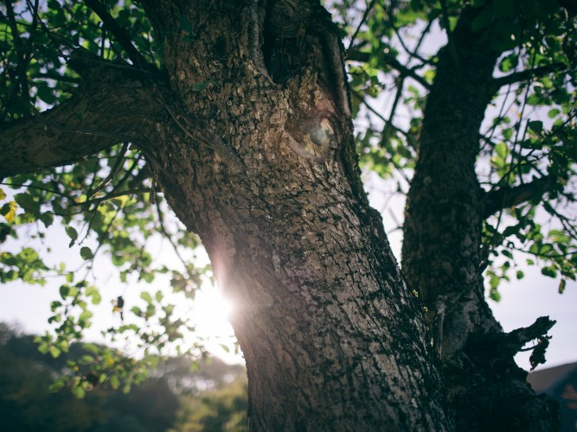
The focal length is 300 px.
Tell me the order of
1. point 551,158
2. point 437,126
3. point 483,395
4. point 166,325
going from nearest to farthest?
point 483,395 < point 551,158 < point 437,126 < point 166,325

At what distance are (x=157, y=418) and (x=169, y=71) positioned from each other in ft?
60.5

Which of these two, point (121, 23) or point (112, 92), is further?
point (121, 23)

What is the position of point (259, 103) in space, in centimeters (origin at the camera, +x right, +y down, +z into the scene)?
(-13, -48, 128)

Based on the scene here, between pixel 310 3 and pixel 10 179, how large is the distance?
3.10m

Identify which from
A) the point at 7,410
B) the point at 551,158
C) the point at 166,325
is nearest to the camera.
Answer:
the point at 551,158

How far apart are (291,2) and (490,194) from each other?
1.87 meters

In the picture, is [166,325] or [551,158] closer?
[551,158]

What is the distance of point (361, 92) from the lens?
3657mm

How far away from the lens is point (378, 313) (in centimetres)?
105

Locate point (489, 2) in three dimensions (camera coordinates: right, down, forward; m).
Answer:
(1.53, -1.64, 2.37)

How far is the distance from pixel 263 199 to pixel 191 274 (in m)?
2.79

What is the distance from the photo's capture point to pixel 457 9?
3616mm

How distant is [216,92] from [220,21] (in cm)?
39

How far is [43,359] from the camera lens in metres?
16.3

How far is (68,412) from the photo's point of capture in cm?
1122

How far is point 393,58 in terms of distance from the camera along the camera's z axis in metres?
3.03

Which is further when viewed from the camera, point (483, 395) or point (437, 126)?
point (437, 126)

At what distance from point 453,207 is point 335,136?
1.18 meters

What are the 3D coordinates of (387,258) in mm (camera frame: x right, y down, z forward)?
(401, 174, 1239)

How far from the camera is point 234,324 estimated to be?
115 centimetres

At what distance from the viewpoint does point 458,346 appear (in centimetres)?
164

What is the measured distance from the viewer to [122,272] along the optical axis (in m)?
3.74
